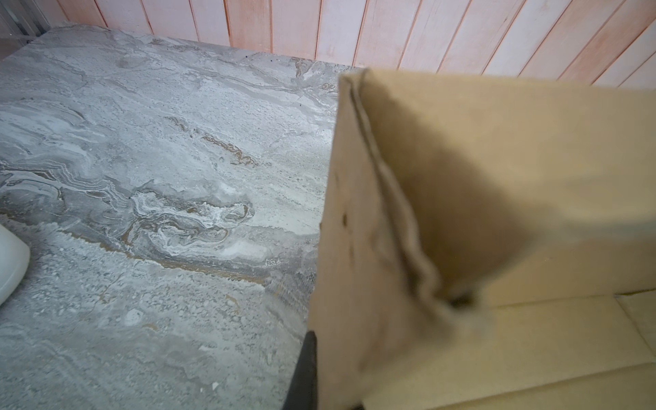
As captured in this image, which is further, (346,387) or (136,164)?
(136,164)

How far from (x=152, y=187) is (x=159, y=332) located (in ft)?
0.396

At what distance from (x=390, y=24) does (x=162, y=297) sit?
431 millimetres

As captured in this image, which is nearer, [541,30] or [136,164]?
[136,164]

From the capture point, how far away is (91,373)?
0.136 meters

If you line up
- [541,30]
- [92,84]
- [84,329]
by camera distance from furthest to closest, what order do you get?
1. [541,30]
2. [92,84]
3. [84,329]

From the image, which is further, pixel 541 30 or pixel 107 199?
pixel 541 30

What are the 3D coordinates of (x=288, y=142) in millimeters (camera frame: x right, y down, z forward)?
(-38, -73, 265)

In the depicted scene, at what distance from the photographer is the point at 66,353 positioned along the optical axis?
0.458 feet

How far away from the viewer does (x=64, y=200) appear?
0.192 m

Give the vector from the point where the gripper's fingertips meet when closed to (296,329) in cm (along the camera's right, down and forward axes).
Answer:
(-1.6, 2.7, 6.9)

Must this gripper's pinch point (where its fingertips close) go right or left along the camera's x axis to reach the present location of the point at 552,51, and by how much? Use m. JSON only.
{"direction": "right", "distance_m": 0.375}

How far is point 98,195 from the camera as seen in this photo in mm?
198

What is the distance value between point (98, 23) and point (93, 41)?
0.058m

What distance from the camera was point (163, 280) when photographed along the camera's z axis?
16.9 centimetres

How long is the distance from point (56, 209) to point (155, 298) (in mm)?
118

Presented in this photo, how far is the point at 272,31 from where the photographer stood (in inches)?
14.09

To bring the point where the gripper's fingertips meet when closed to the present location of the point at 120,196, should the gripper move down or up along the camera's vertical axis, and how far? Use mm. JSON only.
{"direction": "up", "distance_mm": 63}

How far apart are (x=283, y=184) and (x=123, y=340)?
15.9 centimetres

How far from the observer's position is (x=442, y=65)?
389 mm

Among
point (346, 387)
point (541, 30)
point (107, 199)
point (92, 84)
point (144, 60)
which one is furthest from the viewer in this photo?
point (541, 30)

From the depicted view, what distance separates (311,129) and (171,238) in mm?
186

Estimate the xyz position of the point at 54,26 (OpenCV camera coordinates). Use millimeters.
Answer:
(-399, -260, 344)

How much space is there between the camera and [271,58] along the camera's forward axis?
0.361m

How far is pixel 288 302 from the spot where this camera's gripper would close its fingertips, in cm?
8.2

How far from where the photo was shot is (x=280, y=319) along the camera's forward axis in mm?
165

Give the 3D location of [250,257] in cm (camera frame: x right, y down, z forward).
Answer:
(-5.7, 3.5, 18.7)
